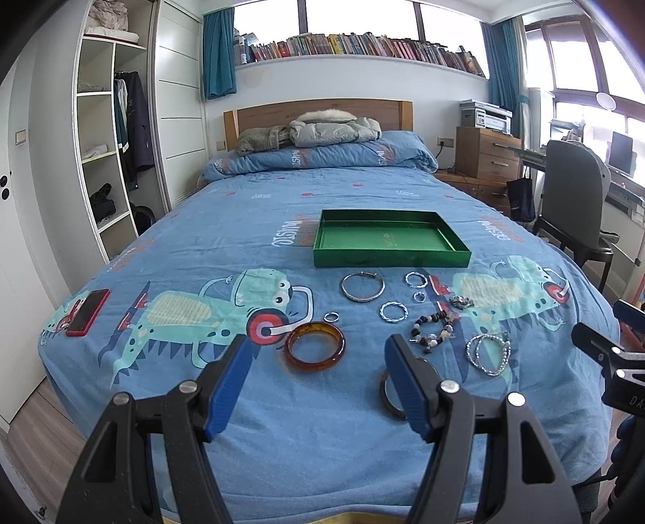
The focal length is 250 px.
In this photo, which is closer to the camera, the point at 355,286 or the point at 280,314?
the point at 280,314

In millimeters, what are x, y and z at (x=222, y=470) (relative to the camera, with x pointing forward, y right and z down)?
(164, -92, 189)

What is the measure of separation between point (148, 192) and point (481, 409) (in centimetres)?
191.3

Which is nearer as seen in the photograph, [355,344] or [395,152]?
[355,344]

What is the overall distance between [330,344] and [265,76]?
2.19 m

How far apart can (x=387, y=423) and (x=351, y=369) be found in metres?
0.08

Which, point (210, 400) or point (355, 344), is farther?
point (355, 344)

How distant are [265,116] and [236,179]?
2.627 ft

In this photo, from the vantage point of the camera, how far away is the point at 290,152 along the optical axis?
56.68 inches

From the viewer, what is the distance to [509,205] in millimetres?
1661

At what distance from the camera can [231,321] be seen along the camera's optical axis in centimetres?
35.3

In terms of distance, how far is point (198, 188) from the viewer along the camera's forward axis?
59.89 inches

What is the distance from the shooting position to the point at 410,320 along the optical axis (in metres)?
0.33

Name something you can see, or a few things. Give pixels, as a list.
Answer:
- silver chain bracelet [489, 354]
- beaded bracelet [433, 332]
- silver bangle [363, 286]
- dark bangle [389, 392]
- wardrobe [109, 121]
- amber bangle [315, 349]

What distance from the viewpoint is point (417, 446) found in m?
0.18

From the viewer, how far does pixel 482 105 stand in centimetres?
133.9

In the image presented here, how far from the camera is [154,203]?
4.658 ft

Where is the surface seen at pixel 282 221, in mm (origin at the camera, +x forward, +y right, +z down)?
(656, -100, -136)
